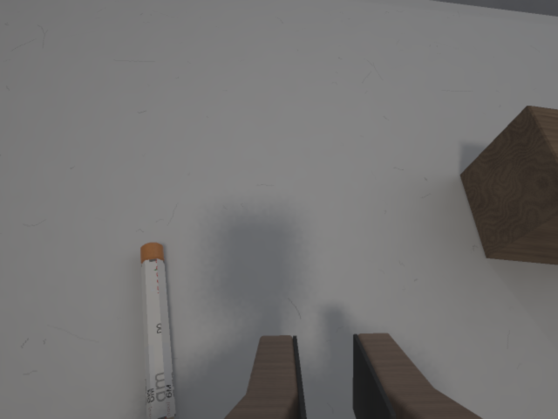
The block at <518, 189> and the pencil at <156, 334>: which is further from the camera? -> The block is the farther one.
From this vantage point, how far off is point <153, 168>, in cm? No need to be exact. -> About 18 cm.
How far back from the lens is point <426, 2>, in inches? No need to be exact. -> 13 in.
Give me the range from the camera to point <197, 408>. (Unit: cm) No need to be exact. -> About 13 cm.
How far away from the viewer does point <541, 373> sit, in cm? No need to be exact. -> 15 cm from the camera.
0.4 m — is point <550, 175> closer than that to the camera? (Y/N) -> Y.
